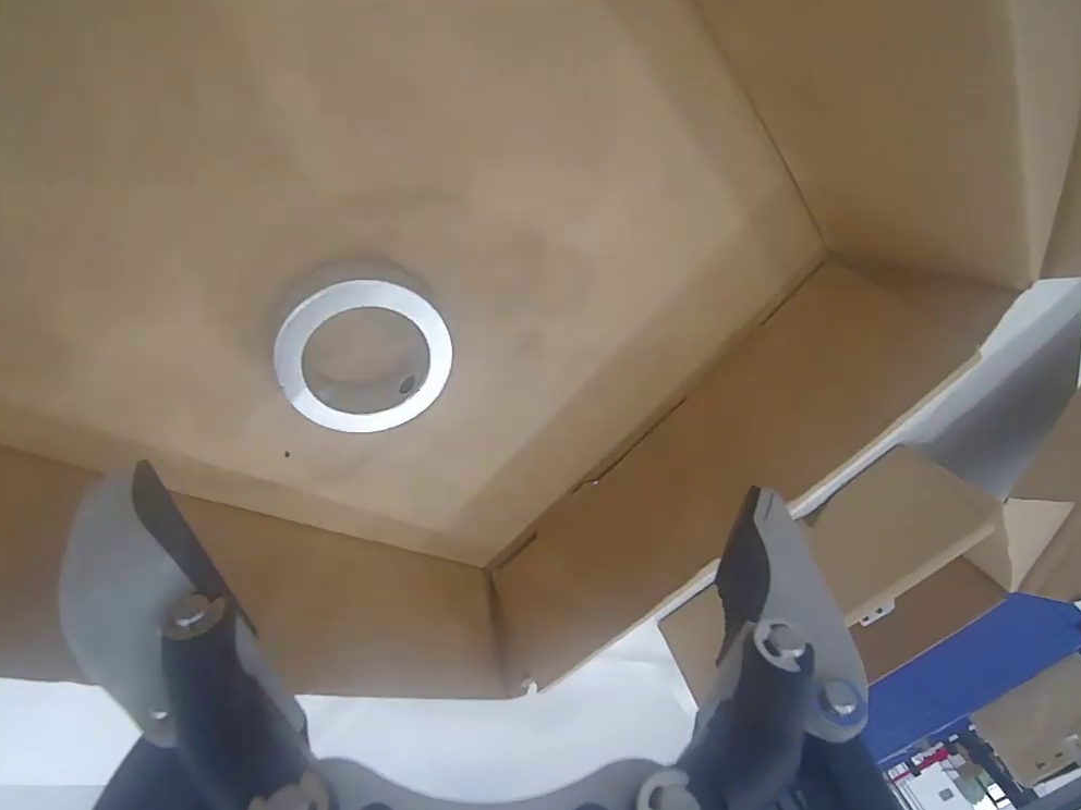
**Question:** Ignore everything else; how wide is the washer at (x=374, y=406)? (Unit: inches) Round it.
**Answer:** roughly 2in

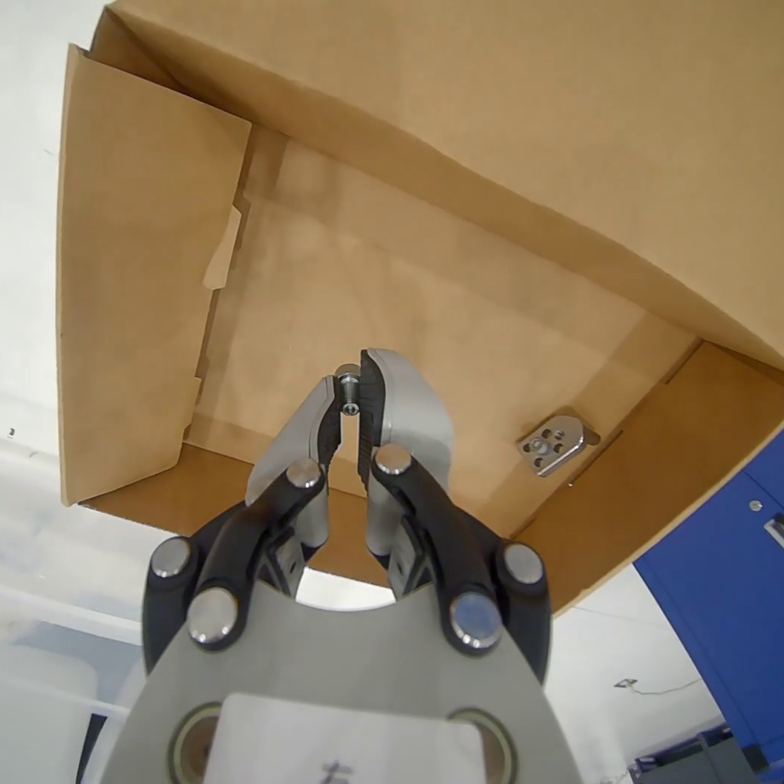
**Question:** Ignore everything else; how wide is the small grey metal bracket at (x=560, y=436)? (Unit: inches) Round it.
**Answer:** roughly 1in

